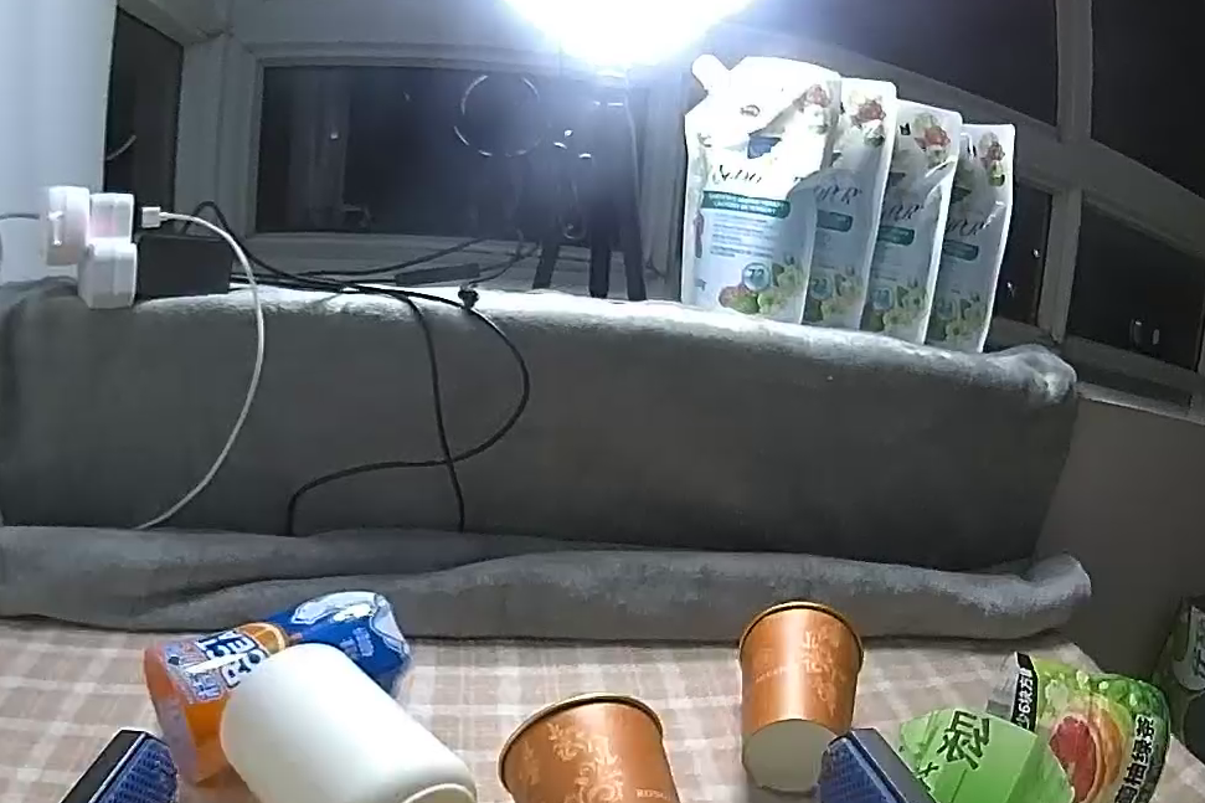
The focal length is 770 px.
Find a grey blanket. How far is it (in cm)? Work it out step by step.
Location: (462, 587)
Endpoints: (518, 638), (521, 538)
Apparent size = √((521 − 518)² + (638 − 538)²) = 100 px
Physical size ≈ 6.4 cm
Depth = focal length × physical size / apparent size = 770 × 6.4 / 100 = 49.3 cm
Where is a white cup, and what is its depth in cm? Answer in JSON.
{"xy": [351, 777], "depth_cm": 25.8}
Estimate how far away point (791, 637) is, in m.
0.38
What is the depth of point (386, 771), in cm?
25.9
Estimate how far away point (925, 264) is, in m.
0.56
